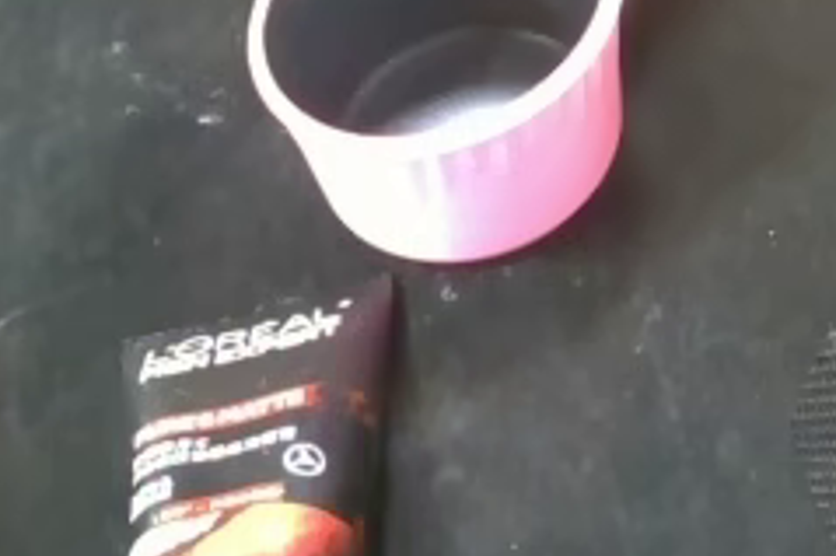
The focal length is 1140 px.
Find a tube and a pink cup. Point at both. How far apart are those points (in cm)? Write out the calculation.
Tube: at (257, 389), depth ≈ 27.5 cm
Pink cup: at (428, 47), depth ≈ 32.6 cm
Difference in the image plane ≈ 11.0 cm
Depth difference = 32.6 − 27.5 = 5.1 cm
Distance = √(difference in the image plane² + depth difference²) = √(11.0² + 5.1²) = 12.1 cm
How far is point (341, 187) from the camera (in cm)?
27.7
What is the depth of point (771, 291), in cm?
26.5
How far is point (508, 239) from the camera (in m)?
0.284
